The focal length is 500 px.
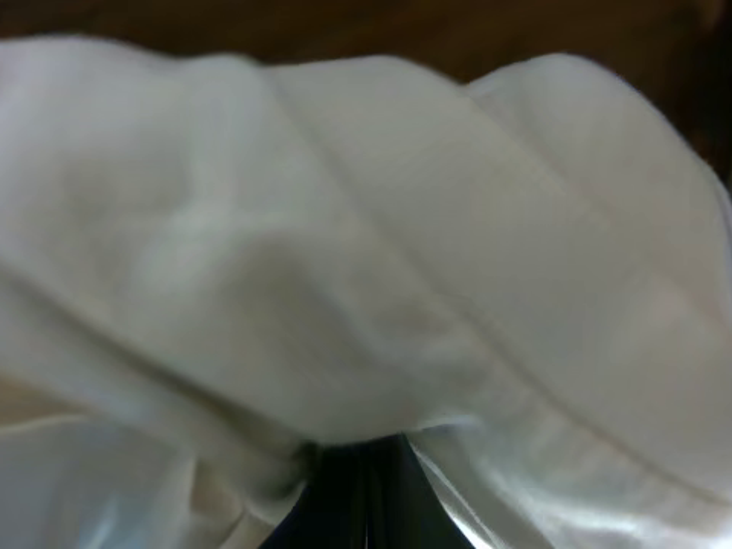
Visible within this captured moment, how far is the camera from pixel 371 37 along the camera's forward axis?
0.064m

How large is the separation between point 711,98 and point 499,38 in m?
0.033

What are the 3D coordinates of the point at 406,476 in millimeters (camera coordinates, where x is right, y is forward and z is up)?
(6, 70, -29)

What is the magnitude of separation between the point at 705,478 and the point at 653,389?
2.2cm

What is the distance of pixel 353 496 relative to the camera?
0.218 ft

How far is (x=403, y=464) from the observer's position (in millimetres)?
74

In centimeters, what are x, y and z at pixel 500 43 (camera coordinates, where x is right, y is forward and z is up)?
(1.8, 6.5, 3.1)

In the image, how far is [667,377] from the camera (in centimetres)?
9.1

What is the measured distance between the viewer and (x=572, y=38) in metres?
0.064

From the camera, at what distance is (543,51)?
6.5 centimetres

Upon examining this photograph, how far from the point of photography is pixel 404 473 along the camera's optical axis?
71mm

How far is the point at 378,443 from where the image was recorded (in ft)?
0.272

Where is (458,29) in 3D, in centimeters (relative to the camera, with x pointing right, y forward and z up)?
(1.2, 6.4, 3.2)

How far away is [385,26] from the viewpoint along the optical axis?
6.4cm

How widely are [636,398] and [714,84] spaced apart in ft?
0.181
